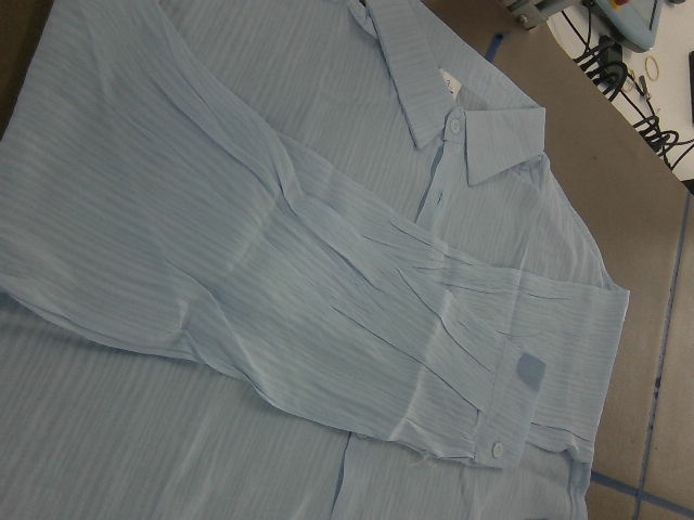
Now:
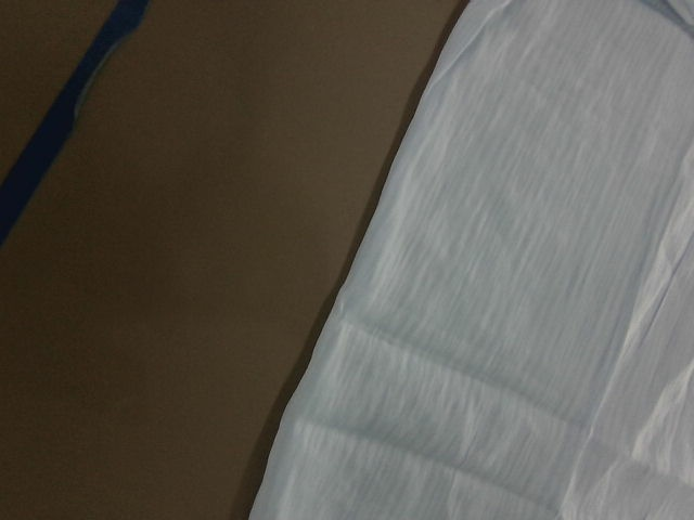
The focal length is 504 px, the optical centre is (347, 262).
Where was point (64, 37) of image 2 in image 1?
out of view
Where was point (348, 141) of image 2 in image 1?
out of view
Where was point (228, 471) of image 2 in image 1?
out of view
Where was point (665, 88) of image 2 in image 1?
[138, 425]
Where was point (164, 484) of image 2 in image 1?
out of view
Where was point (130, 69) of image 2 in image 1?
out of view
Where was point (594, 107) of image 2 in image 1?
[36, 480]
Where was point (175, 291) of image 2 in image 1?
out of view
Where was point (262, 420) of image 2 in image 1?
out of view
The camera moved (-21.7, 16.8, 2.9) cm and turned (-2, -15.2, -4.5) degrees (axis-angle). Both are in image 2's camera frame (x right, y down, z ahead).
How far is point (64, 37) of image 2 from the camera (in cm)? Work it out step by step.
In image 1: out of view, so can't triangulate
Depth ≈ 17.8 cm
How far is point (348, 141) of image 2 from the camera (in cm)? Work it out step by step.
In image 1: out of view, so can't triangulate
Depth ≈ 21.4 cm
